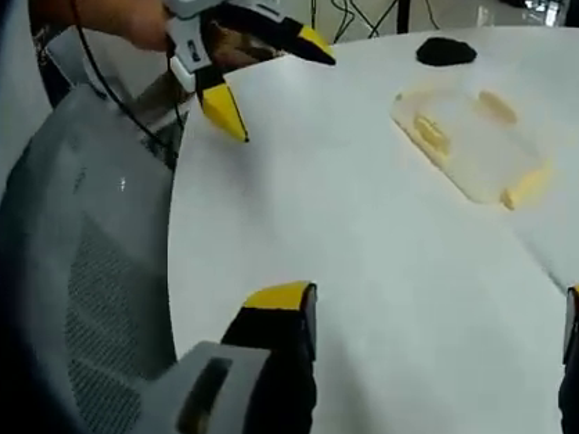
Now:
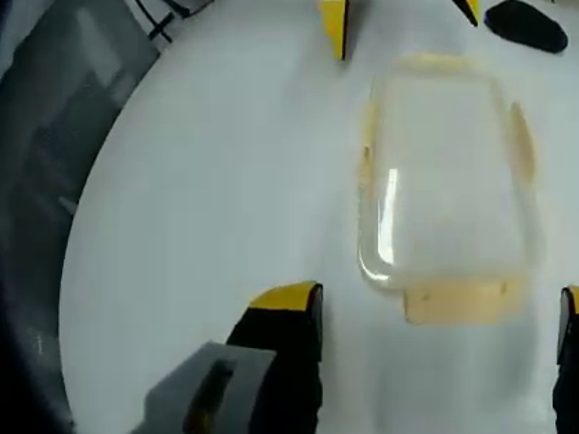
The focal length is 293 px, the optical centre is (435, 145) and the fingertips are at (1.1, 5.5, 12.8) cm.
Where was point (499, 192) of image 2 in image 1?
[499, 141]
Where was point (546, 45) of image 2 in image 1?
[463, 58]
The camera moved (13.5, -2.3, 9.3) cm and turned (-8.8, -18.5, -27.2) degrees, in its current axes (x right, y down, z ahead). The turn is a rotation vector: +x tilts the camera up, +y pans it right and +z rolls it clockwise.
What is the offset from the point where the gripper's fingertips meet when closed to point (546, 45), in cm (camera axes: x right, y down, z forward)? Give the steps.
Same point in image 1: (463, 58)
Lens distortion: too large to triangulate
Depth by eye ≈ 30.3 cm
Right of the camera ≈ 12.7 cm
Down from the camera ≈ -11.5 cm
From the fingertips = (right, down, depth) - fingertips = (12.7, -11.5, 30.3) - (1.1, 5.5, 12.8) = (11.6, -17.0, 17.5) cm
Between the fingers? no
